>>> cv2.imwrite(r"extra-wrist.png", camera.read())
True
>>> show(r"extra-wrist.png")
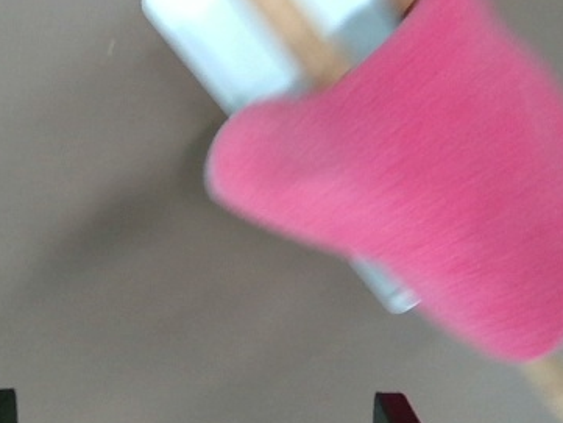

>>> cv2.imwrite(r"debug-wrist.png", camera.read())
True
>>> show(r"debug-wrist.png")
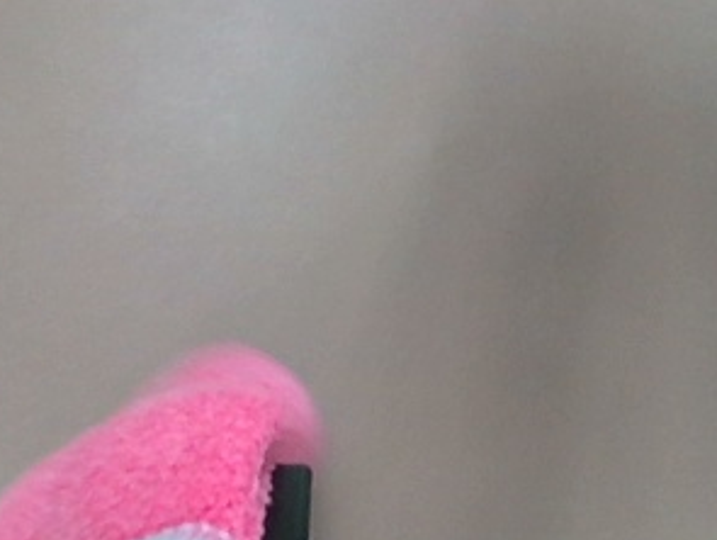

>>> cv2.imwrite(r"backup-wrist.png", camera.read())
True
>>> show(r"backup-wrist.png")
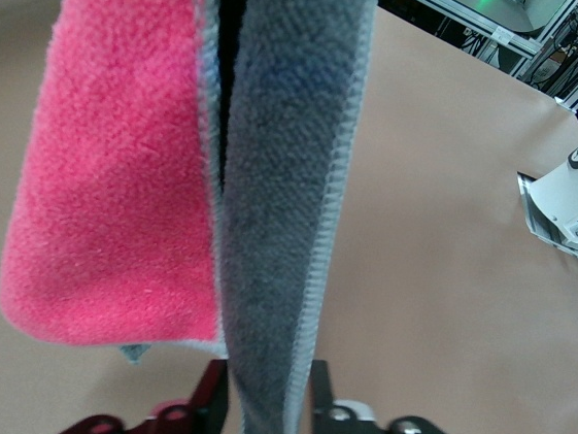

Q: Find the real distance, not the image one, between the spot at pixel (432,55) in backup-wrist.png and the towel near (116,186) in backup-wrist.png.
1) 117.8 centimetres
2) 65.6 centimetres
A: 1)
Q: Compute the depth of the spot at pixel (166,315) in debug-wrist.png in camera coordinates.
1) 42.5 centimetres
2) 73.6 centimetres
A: 1)
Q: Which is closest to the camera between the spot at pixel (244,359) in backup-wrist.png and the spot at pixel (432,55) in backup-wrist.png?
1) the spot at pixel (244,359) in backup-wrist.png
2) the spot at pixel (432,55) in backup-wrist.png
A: 1)
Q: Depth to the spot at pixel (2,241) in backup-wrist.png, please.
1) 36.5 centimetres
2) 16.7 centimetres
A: 1)
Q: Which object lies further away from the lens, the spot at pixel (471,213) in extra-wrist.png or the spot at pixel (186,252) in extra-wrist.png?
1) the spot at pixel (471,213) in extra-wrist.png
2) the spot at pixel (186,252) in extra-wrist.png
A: 2)
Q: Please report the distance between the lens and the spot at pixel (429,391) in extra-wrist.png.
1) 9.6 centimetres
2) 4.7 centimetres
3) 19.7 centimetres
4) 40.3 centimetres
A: 4)
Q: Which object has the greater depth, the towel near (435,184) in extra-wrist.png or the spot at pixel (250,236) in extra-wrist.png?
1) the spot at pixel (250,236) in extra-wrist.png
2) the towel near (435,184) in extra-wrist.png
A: 1)
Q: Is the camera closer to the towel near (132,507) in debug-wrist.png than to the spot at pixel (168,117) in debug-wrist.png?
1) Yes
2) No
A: 1)
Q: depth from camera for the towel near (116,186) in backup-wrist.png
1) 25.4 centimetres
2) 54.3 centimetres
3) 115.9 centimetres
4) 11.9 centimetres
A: 4)
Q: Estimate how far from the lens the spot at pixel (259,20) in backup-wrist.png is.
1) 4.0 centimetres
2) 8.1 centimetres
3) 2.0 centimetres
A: 2)
